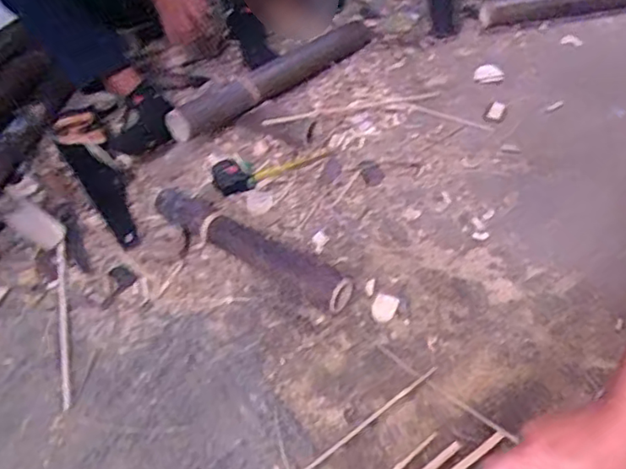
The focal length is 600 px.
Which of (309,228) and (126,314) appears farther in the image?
(309,228)

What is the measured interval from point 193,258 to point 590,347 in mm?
680

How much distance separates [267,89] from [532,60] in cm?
65.6

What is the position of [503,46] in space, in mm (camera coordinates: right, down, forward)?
(500, -492, 1563)

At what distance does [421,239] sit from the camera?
108.9cm

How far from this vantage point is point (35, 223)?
1.138 m

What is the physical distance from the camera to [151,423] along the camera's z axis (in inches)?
34.46

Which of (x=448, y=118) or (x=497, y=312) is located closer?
(x=497, y=312)

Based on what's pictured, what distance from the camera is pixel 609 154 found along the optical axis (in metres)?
1.227

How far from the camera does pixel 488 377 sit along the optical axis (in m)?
0.898

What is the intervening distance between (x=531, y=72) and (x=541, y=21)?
0.257 m

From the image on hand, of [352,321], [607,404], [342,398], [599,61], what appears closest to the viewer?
[607,404]

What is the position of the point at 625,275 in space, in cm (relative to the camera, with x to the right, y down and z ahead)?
(52.4, 6.9, 99.9)

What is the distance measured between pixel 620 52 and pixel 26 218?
143.0 centimetres

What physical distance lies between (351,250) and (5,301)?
60.8 cm

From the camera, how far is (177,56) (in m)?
1.475

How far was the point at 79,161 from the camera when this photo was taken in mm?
1215

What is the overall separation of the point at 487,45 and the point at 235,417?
1.200 m

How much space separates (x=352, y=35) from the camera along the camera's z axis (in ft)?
5.235

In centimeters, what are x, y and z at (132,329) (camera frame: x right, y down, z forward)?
(-29.9, 15.7, 98.8)

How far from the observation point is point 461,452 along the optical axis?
2.677 ft

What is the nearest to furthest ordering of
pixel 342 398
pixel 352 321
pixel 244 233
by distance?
pixel 342 398 < pixel 352 321 < pixel 244 233

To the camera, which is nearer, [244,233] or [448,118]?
[244,233]
